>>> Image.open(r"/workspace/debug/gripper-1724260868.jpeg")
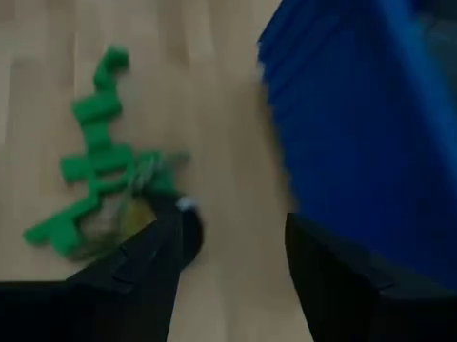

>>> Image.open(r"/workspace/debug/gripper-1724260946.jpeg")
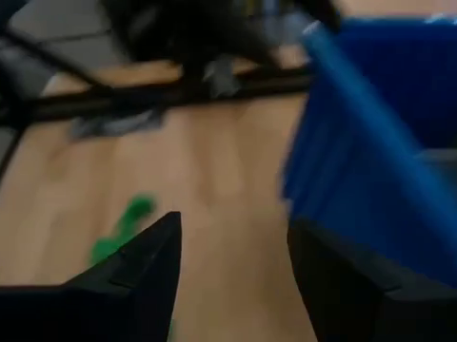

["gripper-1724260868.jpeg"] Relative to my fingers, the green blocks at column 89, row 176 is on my left.
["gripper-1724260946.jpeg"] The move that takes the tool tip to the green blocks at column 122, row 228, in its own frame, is 5.1 in left, 6.8 in down and 11.3 in forward.
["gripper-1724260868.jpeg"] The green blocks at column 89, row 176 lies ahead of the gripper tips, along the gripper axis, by 10.7 in.
